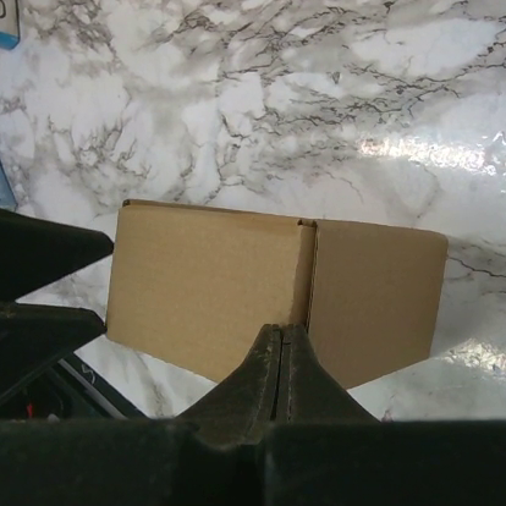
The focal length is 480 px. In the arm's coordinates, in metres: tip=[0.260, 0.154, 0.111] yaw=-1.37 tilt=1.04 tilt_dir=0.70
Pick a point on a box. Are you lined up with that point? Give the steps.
Box: at (203, 275)
Spot straight below the gripper: (350, 322)
Error right in the image ≈ -0.040 m
Error up in the image ≈ 0.017 m
Image right, in the arm's axes = (cos(yaw), sin(yaw)) = (cos(-1.37), sin(-1.37)) = (0.199, -0.980)
Image up, in the arm's axes = (-sin(yaw), cos(yaw)) = (0.980, 0.199)
Move = error right × image right + error up × image up = -0.040 × (0.199, -0.980) + 0.017 × (0.980, 0.199) = (0.009, 0.043) m
Target = tip + move = (0.260, 0.154) + (0.009, 0.043) = (0.269, 0.197) m
Distance to move = √(0.009² + 0.043²) = 0.044 m
Lined up (within 0.02 m)? 0.044 ≥ 0.02, so no
